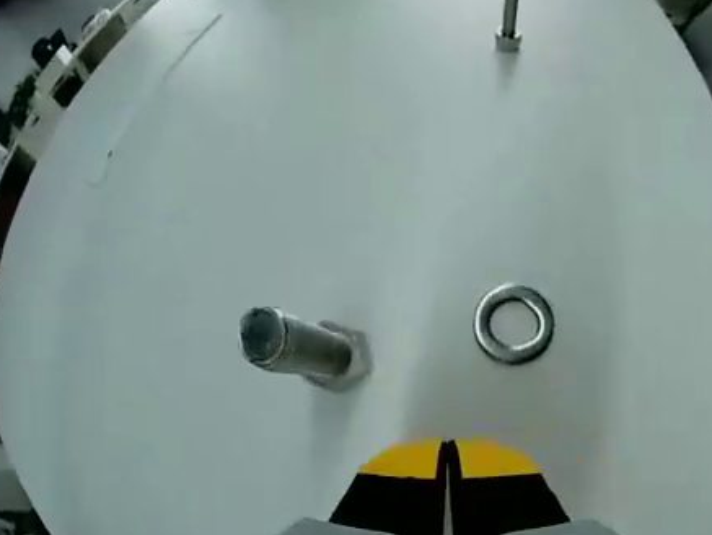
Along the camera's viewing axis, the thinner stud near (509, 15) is 17.2 cm out.
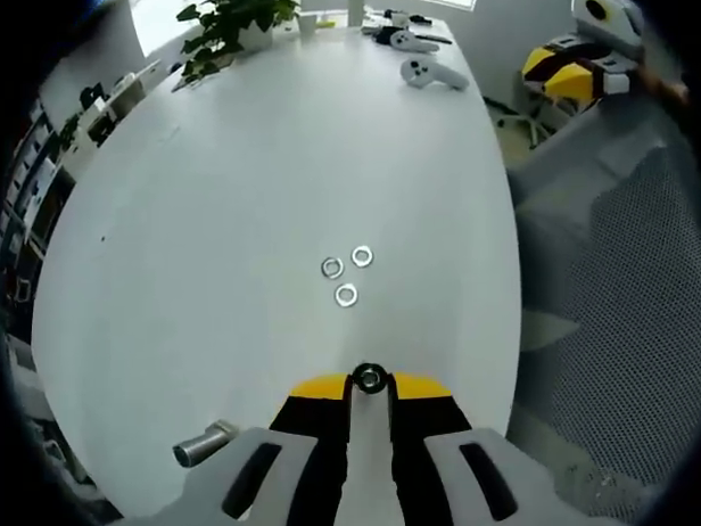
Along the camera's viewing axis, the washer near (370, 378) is 11.6 cm out.
